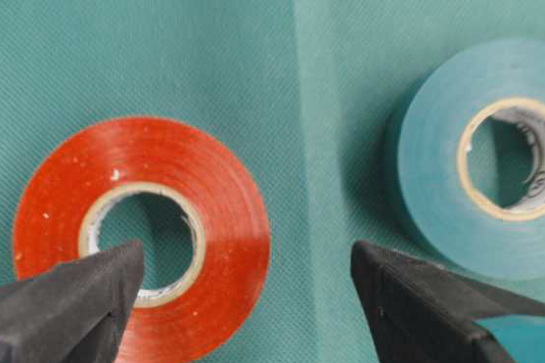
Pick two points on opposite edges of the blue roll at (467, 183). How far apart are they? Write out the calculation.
Actual size ~ 6.5 cm
Edge pixels: (467, 50), (467, 268)
Size in pixels = 268 - 50 = 218 px
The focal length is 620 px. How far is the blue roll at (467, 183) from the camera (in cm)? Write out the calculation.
Distance from the camera = focal length * actual size / size in pixels = 620 * 6.5 / 218 = 18.5 cm
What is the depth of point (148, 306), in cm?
18.3
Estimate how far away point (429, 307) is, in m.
0.113
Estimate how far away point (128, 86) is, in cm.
19.8
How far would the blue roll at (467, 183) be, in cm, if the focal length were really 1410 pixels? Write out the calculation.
Distance from the camera = focal length * actual size / size in pixels = 1410 * 6.5 / 218 = 42.0 cm
